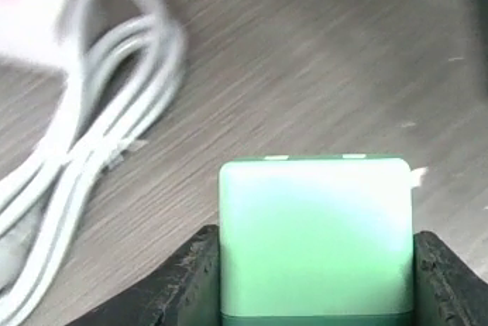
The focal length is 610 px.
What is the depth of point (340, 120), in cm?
29.9
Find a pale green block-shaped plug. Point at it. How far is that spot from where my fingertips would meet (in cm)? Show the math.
Where the fingertips would meet: pixel (314, 249), depth ≈ 14.9 cm
Pale green block-shaped plug: pixel (313, 210), depth ≈ 12.4 cm
Ahead = object depth − fingertip depth = 12.4 − 14.9 = -2.5 cm
Right of the fingertips ≈ 0.0 cm
Down from the fingertips ≈ -1.1 cm
Total distance = √(ahead² + right² + down²) = √((-2.5)² + 0.0² + (-1.1)²) = 2.7 cm
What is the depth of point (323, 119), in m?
0.30
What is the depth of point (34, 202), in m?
0.26
